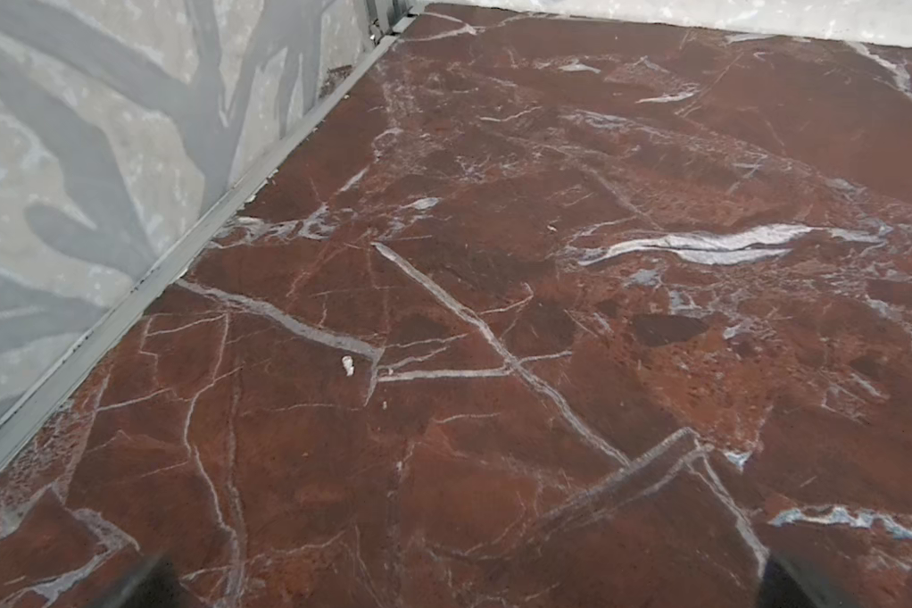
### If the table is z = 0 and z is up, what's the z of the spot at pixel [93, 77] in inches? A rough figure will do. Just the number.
2

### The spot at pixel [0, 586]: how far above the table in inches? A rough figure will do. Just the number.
0

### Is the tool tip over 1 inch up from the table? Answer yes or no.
Yes.

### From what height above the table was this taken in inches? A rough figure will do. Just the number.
7

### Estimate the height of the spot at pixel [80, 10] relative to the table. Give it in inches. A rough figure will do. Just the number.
3

